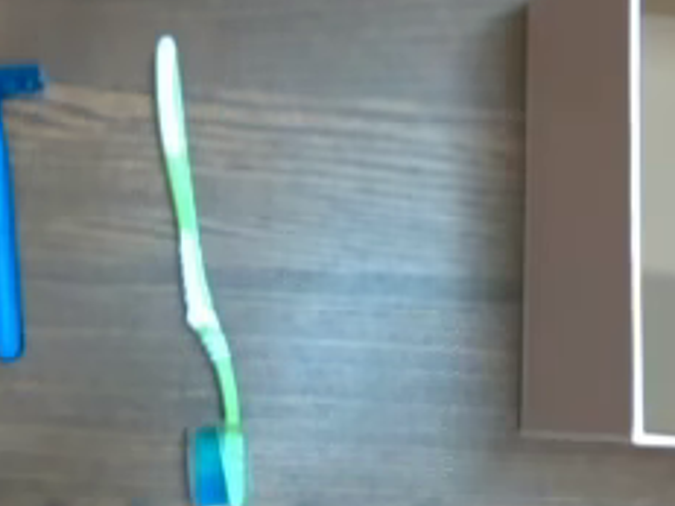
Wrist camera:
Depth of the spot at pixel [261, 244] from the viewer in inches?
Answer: The camera is 15.0 inches from the spot at pixel [261, 244].
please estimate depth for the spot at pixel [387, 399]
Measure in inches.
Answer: 14.9 inches, roughly.
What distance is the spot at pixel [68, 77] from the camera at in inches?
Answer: Somewhere near 15.1 inches.
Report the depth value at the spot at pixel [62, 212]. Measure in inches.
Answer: About 14.7 inches from the camera.
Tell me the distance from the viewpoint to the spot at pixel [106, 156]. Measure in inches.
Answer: 14.9 inches or so.
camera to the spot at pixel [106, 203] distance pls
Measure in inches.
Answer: It's about 14.8 inches away.
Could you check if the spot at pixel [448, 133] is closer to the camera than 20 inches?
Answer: yes
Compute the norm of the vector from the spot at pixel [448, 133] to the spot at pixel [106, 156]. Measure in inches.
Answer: Close to 5.5 inches.
